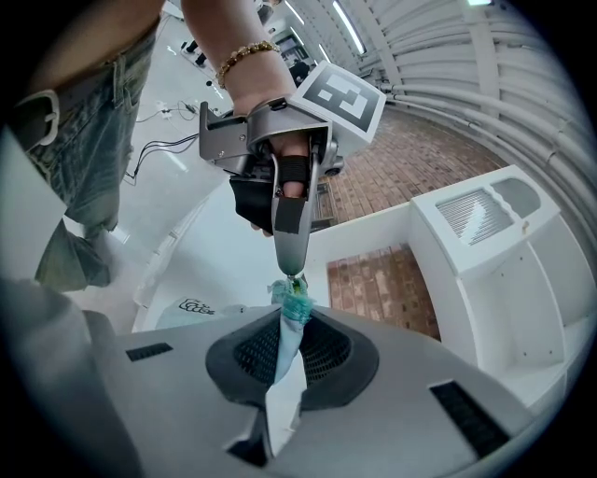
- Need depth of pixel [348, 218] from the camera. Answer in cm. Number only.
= 91.9
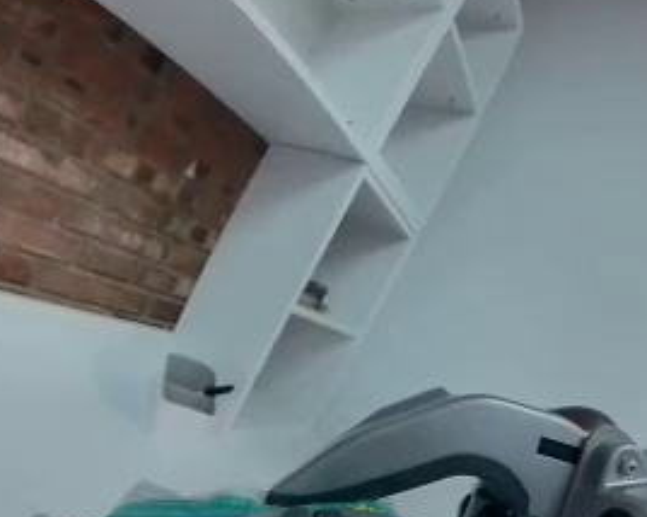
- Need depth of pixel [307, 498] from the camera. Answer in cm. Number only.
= 10.9
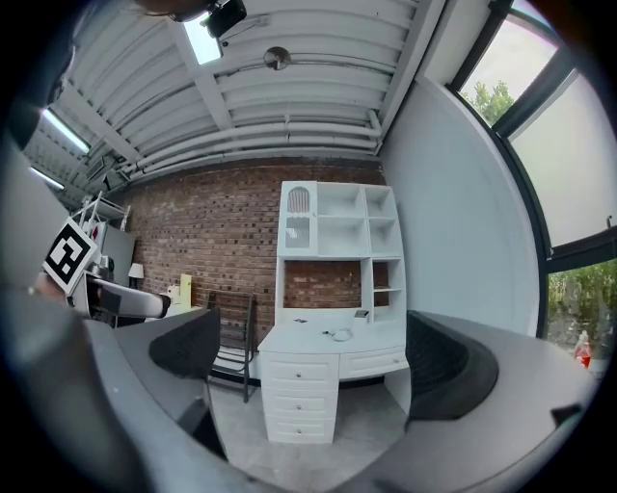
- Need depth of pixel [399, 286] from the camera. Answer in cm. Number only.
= 101.5
